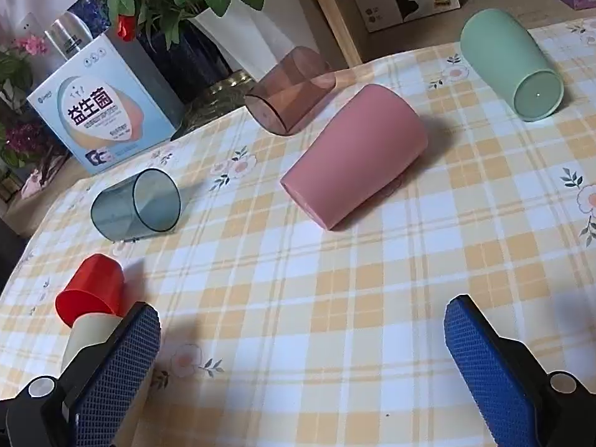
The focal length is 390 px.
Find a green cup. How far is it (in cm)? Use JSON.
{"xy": [503, 53], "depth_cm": 27.6}
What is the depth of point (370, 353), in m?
0.215
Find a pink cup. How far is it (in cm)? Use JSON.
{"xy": [375, 137], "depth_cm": 27.1}
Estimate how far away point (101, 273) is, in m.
0.335
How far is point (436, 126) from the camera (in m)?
0.332
